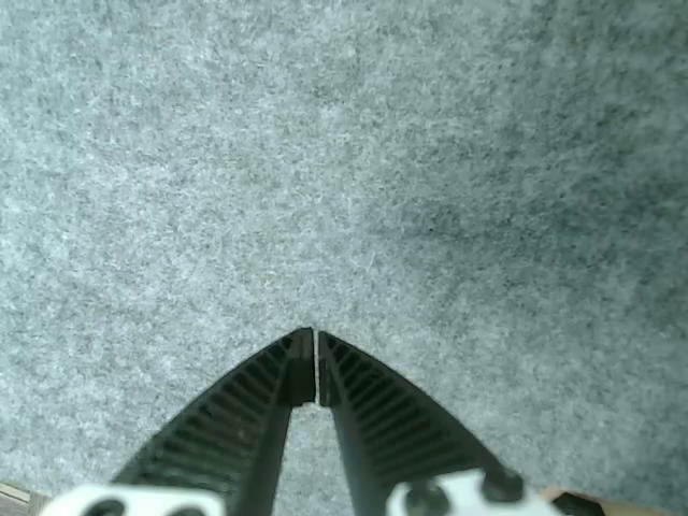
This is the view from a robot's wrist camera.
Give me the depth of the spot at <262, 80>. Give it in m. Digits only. 0.164
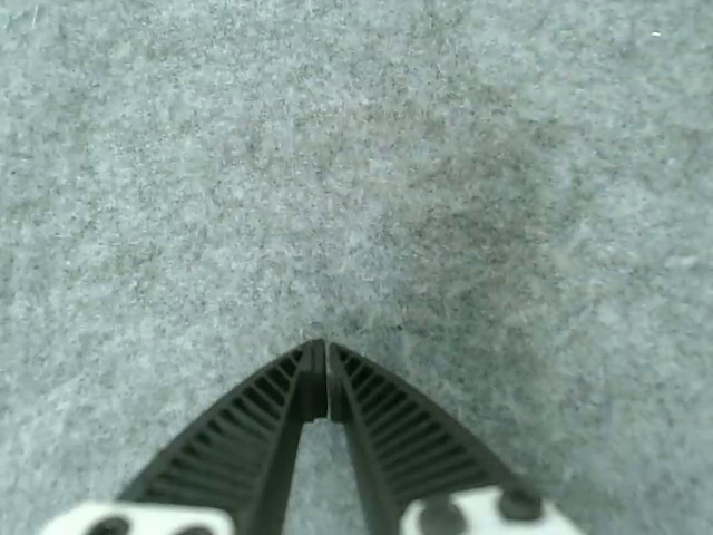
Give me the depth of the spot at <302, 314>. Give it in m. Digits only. 0.156
